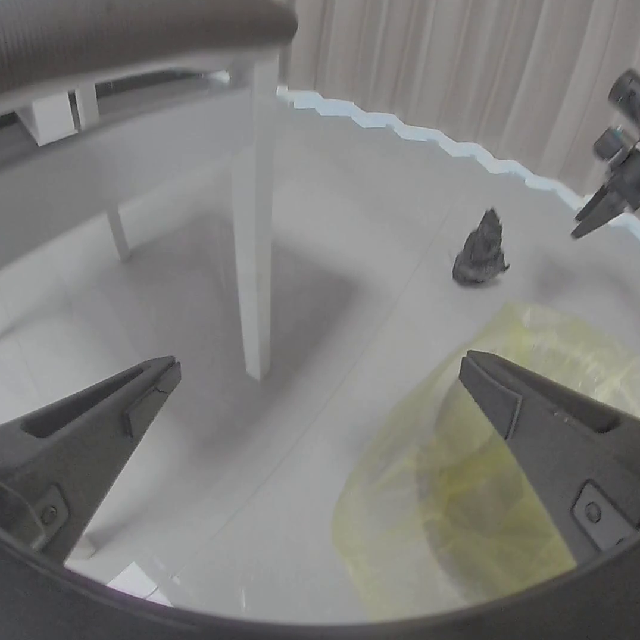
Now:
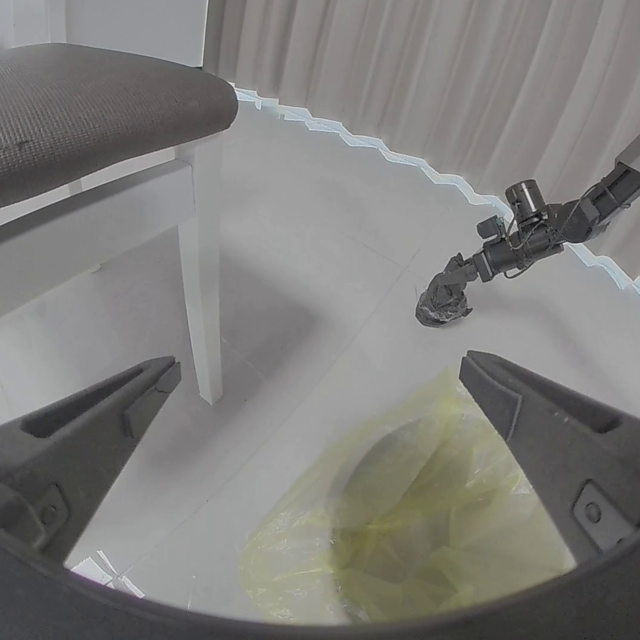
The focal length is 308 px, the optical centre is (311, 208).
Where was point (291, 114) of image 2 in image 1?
[301, 100]
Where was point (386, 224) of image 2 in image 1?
[411, 195]
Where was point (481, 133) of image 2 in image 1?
[494, 101]
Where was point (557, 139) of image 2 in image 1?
[570, 100]
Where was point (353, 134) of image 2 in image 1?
[366, 112]
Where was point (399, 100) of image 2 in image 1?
[409, 76]
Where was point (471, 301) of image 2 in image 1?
[506, 258]
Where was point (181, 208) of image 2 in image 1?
[240, 135]
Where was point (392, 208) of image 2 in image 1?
[414, 180]
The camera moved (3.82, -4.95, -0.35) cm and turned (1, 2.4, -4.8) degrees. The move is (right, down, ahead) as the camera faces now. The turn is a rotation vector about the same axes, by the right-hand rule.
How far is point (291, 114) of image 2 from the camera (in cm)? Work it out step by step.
Match in image 1: (301, 100)
Lens distortion: small
With the camera's turn undone = (301, 100) rotated by (-1, -2.4, 4.8) degrees = (297, 105)
Shift in y = 105 - 114 = -9 px, too small to triangulate
Estimated depth ~ 166.5 cm
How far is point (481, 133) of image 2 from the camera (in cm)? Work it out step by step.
Match in image 1: (494, 101)
Lens distortion: too large to triangulate
Estimated depth ~ 117.8 cm
